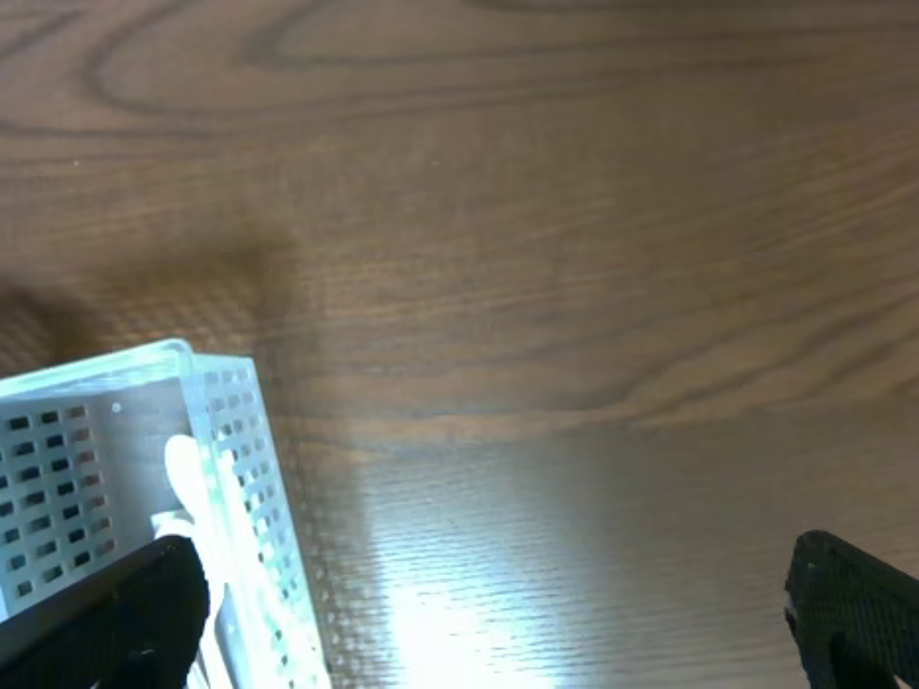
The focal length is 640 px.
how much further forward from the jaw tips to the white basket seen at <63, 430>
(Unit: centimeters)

23.2 centimeters along the approach axis.

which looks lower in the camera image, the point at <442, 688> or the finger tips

In the camera image, the point at <442, 688> appears lower than the finger tips.

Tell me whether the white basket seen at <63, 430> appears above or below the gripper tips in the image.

The white basket seen at <63, 430> appears above the gripper tips in the image.

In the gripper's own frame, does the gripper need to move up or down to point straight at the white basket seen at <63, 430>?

Move down.

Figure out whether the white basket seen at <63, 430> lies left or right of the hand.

For the white basket seen at <63, 430>, it's left.

